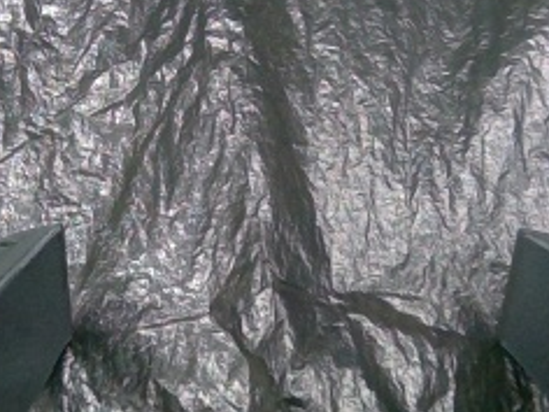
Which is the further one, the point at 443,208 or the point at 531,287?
the point at 443,208

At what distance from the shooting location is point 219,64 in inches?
5.51

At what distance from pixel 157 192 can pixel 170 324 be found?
32 millimetres

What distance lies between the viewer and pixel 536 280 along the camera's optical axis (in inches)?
3.19

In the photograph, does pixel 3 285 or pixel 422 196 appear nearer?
pixel 3 285

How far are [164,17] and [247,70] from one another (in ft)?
0.107

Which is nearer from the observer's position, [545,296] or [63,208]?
[545,296]

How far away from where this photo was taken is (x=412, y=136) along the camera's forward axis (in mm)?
134

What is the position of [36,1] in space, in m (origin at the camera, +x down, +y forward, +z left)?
(-0.062, 0.148, 0.072)

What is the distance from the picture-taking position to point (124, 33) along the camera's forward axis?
14.4 centimetres

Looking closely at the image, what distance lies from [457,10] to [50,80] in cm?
12.0

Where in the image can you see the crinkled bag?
(266, 108)

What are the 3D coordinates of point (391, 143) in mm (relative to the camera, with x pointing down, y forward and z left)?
(-16, 132, -30)

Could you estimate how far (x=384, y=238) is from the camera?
4.67 inches

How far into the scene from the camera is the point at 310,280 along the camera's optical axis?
11.3cm

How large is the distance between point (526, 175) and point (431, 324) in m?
0.047

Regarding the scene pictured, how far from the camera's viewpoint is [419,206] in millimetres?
124

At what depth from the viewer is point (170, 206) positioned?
0.389ft
